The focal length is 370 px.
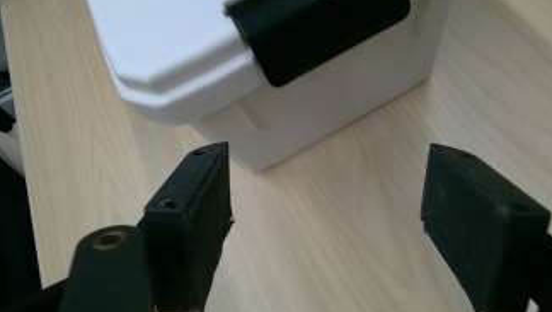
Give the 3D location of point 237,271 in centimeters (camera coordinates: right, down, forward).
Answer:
(-2.5, 7.8, 25.4)

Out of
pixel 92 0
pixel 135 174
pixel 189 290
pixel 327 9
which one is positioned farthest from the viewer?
pixel 135 174

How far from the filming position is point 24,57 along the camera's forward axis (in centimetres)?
38.2

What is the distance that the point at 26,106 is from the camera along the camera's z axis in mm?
357

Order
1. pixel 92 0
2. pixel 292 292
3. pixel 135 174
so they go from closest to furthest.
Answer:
pixel 92 0 < pixel 292 292 < pixel 135 174

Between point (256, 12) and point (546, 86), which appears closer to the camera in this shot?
point (256, 12)

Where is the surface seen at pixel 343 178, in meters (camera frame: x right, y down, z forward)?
(0.047, 0.015, 0.257)

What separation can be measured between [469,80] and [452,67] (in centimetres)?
1.6

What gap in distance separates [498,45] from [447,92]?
0.179 ft

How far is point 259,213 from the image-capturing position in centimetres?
26.4

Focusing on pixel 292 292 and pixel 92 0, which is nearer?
pixel 92 0

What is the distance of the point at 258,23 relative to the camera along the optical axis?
0.136 metres

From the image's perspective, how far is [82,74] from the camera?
35.5 centimetres

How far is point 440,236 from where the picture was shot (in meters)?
0.094

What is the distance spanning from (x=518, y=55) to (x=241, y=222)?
9.15 inches

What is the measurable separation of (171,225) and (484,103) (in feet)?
0.817

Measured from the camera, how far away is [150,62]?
0.141 metres

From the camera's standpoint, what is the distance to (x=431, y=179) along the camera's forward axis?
3.94 inches

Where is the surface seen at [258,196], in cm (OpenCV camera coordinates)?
(-1.2, 2.9, 26.9)

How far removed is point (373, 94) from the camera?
24.0 cm

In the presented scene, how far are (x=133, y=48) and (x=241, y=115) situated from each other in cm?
5.8

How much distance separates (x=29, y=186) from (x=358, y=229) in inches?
10.83
